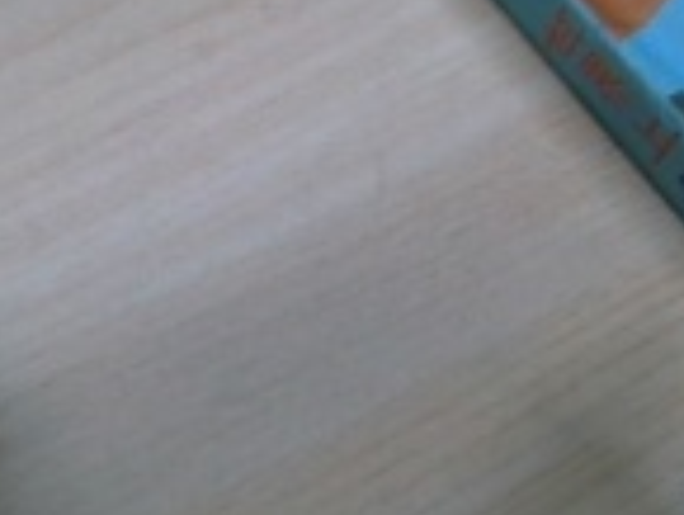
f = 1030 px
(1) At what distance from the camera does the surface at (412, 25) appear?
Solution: ~136 millimeters.
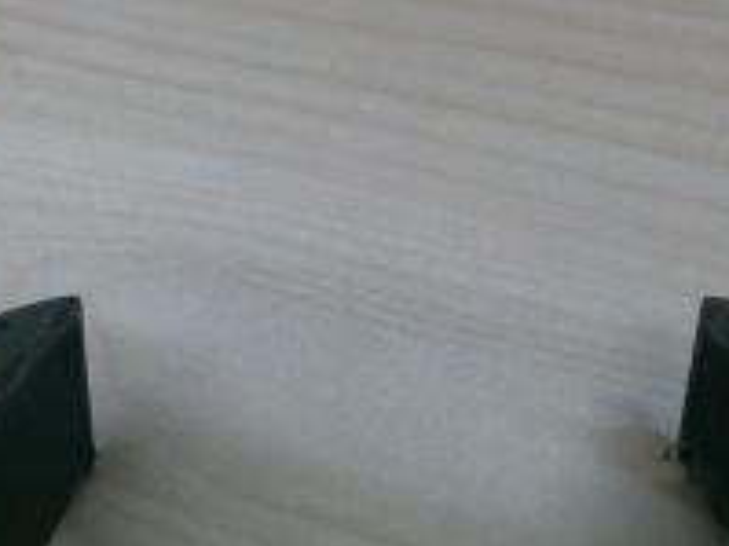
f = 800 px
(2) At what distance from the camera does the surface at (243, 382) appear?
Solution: ~109 millimeters.
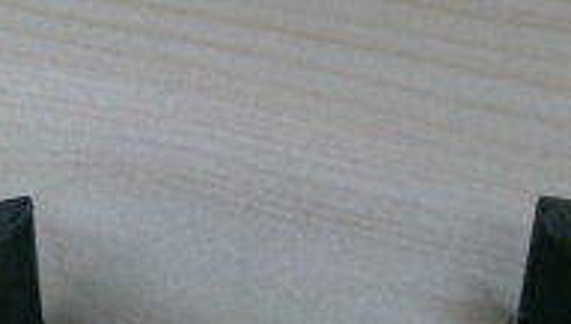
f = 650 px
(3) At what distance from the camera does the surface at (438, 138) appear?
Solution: ~125 millimeters.
